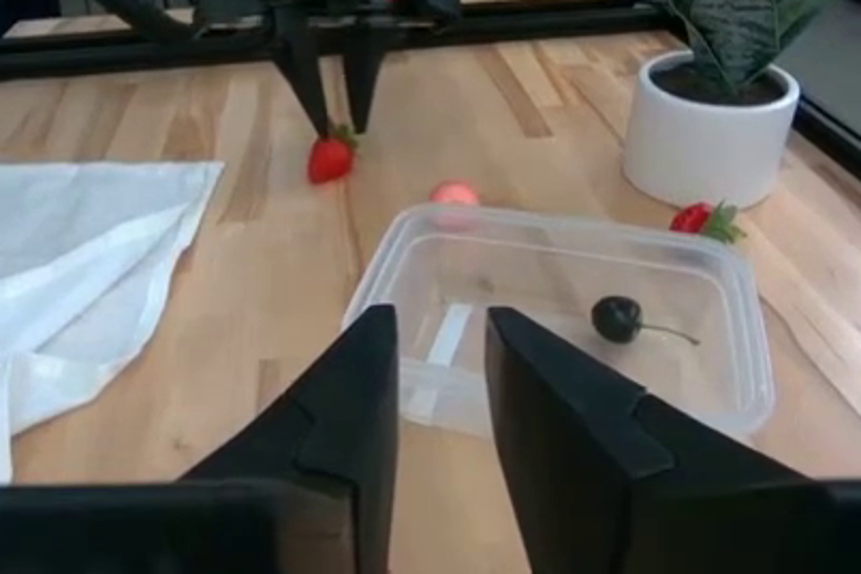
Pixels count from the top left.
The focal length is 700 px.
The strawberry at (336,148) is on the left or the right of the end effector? It's left for the strawberry at (336,148).
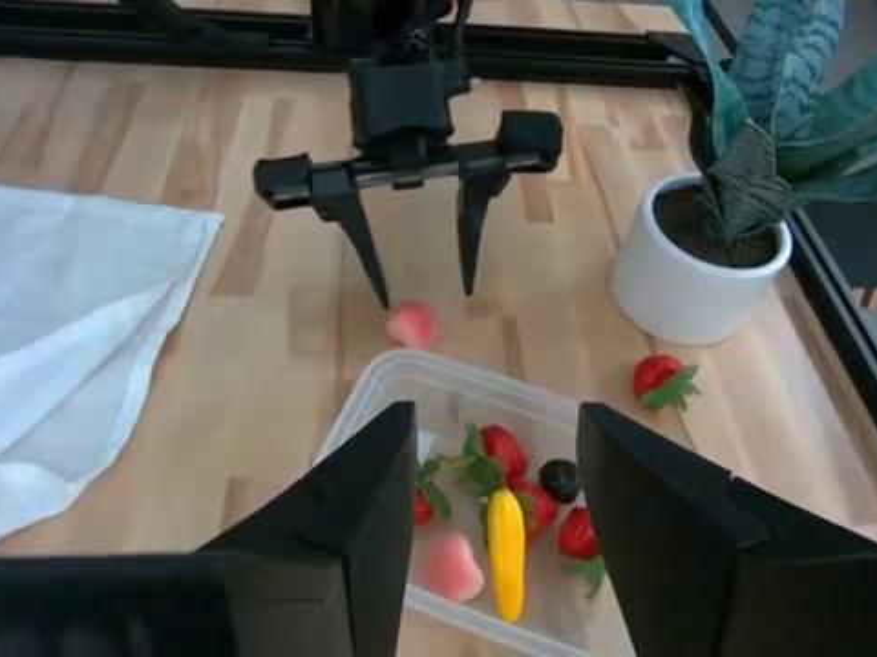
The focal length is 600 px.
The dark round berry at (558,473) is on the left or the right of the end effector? It's right for the dark round berry at (558,473).
